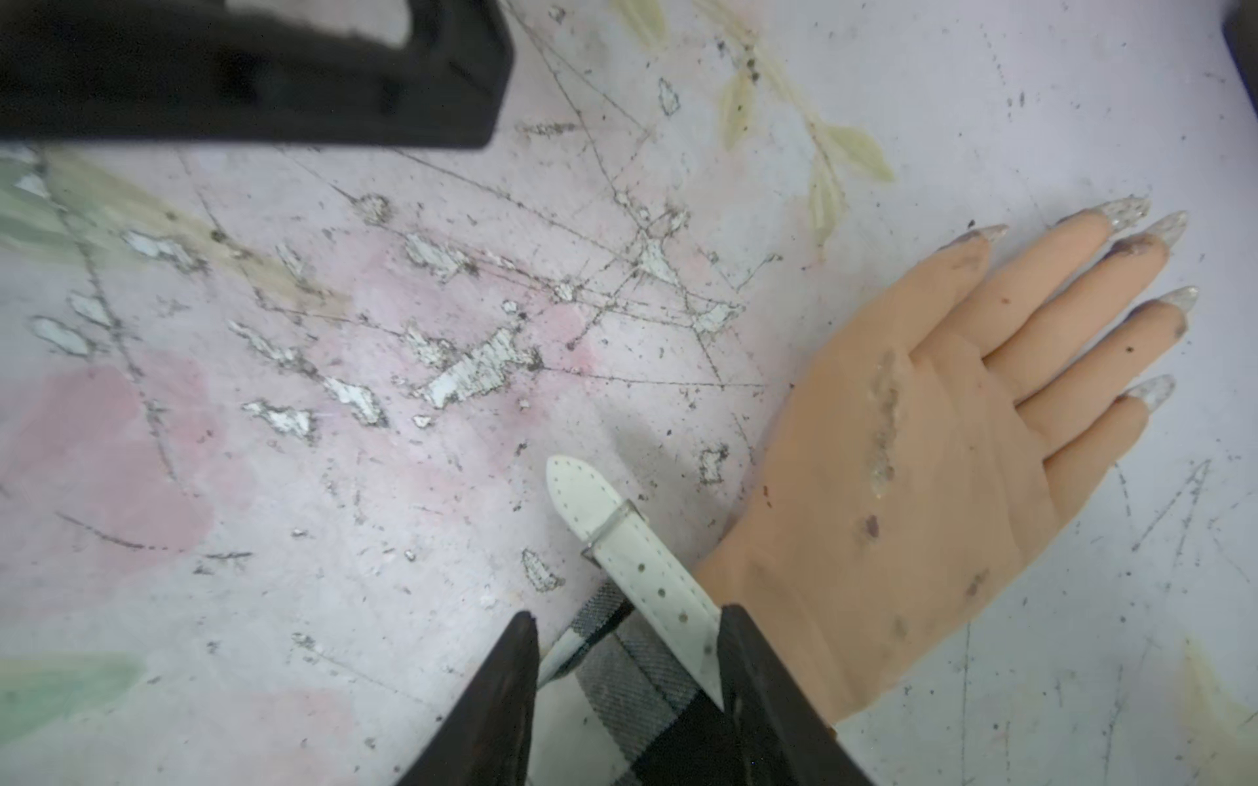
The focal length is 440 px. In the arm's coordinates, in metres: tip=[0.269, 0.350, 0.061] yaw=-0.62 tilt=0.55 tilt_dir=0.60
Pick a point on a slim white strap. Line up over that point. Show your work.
Slim white strap: pixel (605, 519)
Where the gripper would land: (595, 562)
Error right in the picture: about -0.003 m
Error up in the picture: about 0.021 m
Picture right, in the arm's axes = (cos(yaw), sin(yaw)) = (cos(-0.62), sin(-0.62)) = (0.814, -0.581)
Picture up, in the arm's axes = (-sin(yaw), cos(yaw)) = (0.581, 0.814)
Move = error right * picture right + error up * picture up = -0.003 * (0.814, -0.581) + 0.021 * (0.581, 0.814) = (0.010, 0.019) m
New position = tip + move = (0.269, 0.350) + (0.010, 0.019) = (0.279, 0.369) m
Distance to move = sqrt(0.010^2 + 0.019^2) = 0.021 m
Lined up to begin with (within 0.02 m)? 0.021 >= 0.02, so no
